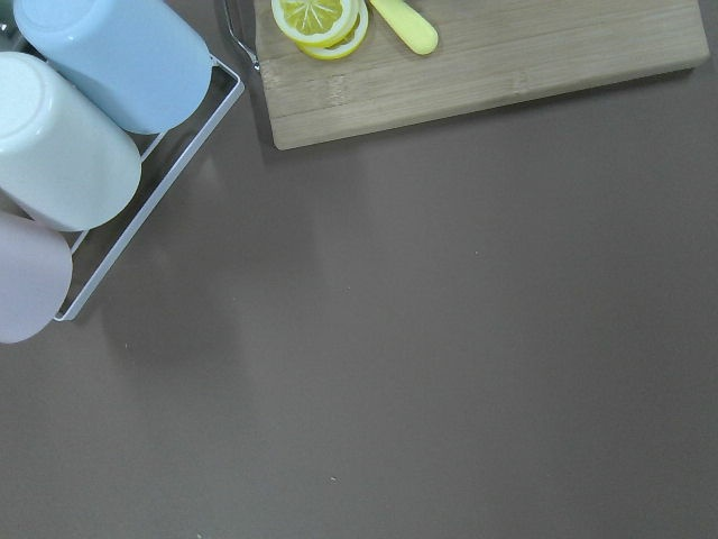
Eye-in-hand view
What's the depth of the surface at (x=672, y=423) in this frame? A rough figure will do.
0.38 m
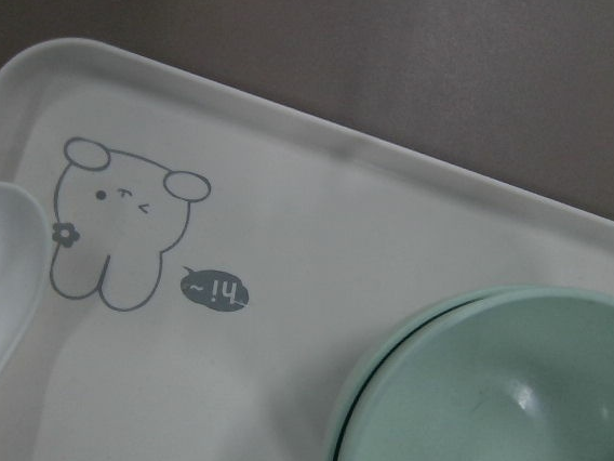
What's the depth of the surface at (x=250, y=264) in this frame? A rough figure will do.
0.21 m
